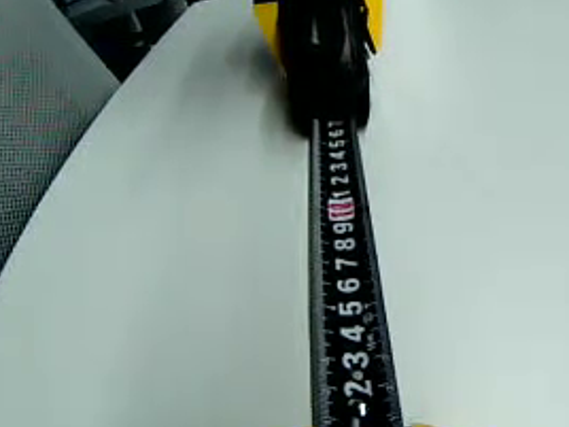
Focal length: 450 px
the spot at x=238, y=315 range from camera = 17.1 cm
measured depth of the spot at x=194, y=389 = 15.1 cm
the spot at x=238, y=315 distance from the spot at x=266, y=1 = 20.0 cm
which nearer the spot at x=366, y=385 or the spot at x=117, y=364 = the spot at x=366, y=385
estimated 3D distance, the spot at x=194, y=389 to the spot at x=504, y=294 = 11.8 cm
the spot at x=444, y=86 camera range = 26.5 cm
distant one of the spot at x=266, y=1, the spot at x=504, y=294 = the spot at x=266, y=1
